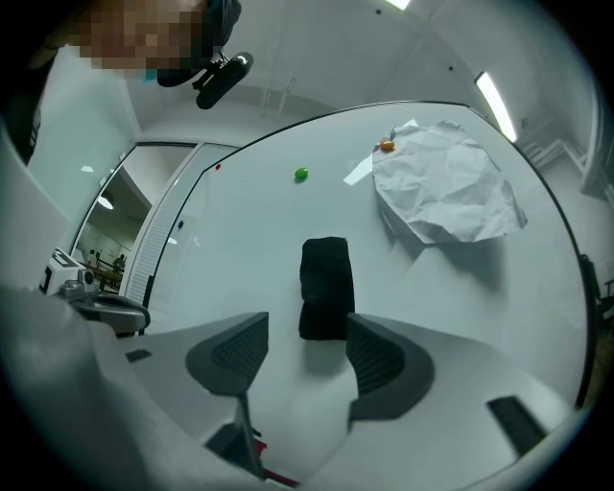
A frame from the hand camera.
the eraser real-world length	10.9 cm
camera depth of the eraser	13.8 cm
the eraser width estimate	5.2 cm
